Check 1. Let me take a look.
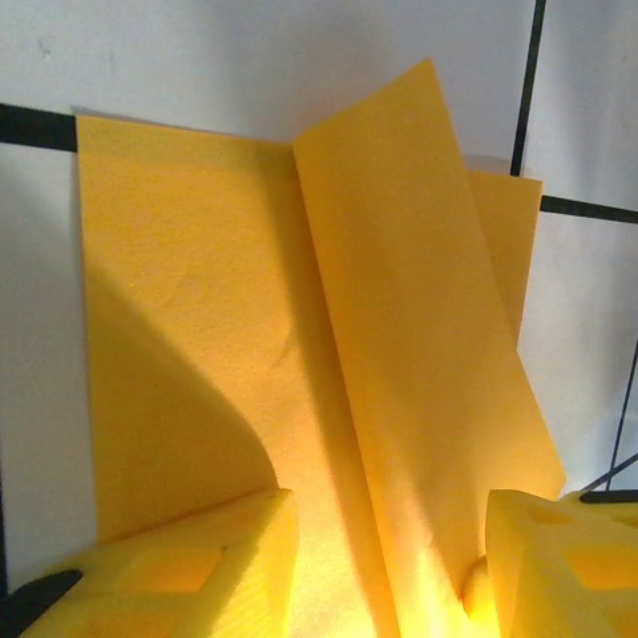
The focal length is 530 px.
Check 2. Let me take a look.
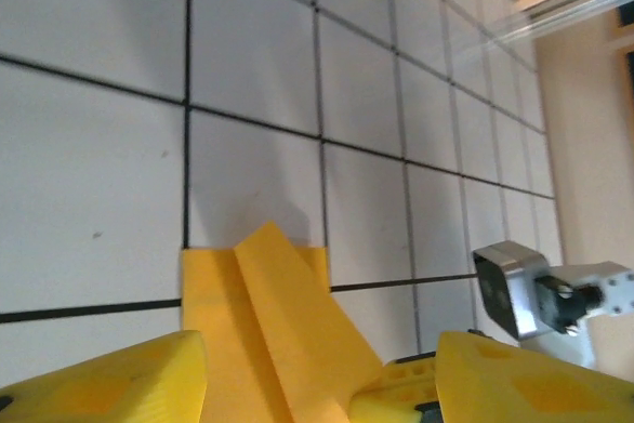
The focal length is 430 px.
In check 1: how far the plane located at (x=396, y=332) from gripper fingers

1.3 inches

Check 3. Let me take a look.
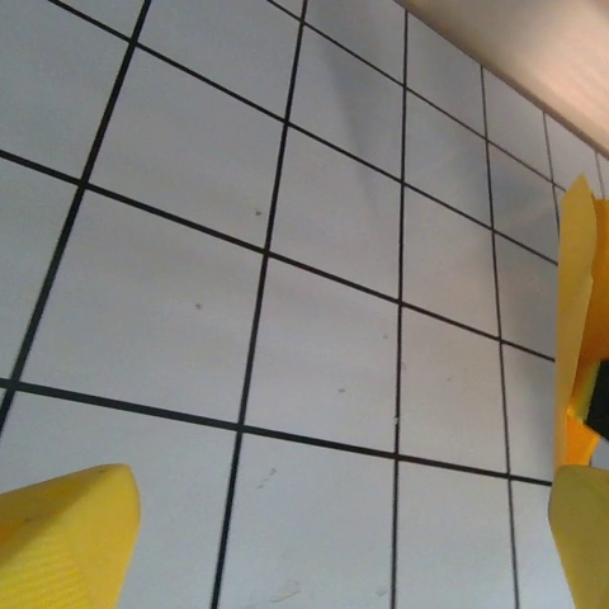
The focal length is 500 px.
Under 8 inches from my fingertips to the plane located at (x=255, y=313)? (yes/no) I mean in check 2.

Yes

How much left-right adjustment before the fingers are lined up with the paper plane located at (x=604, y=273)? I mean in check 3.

Right 5.5 inches

